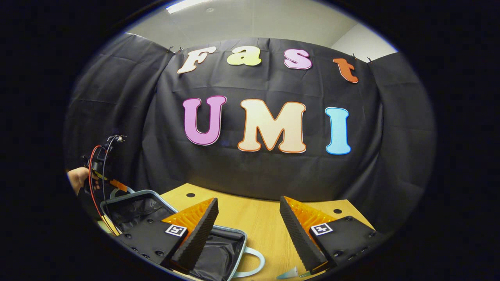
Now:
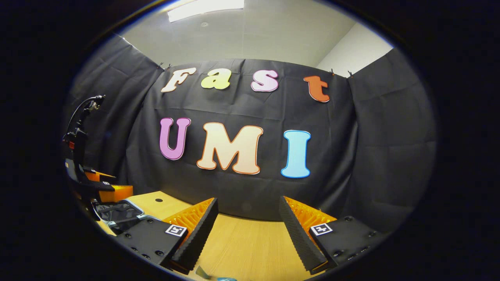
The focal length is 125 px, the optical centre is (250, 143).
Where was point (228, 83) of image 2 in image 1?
[259, 60]
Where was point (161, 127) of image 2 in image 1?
[185, 110]
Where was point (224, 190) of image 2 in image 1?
[268, 173]
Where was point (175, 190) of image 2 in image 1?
[209, 180]
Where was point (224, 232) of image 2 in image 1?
[275, 220]
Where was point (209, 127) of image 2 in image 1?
[248, 104]
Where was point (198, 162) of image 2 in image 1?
[239, 144]
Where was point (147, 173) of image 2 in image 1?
[171, 165]
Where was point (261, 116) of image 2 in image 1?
[301, 93]
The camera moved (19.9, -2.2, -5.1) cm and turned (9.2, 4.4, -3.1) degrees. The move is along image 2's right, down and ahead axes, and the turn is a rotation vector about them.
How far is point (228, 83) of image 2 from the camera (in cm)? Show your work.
Match in image 1: (259, 60)
Lens distortion: too large to triangulate
Estimated depth ≈ 81.9 cm
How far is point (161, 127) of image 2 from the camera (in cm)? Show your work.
Match in image 1: (185, 110)
Lens distortion: too large to triangulate
Estimated depth ≈ 74.7 cm
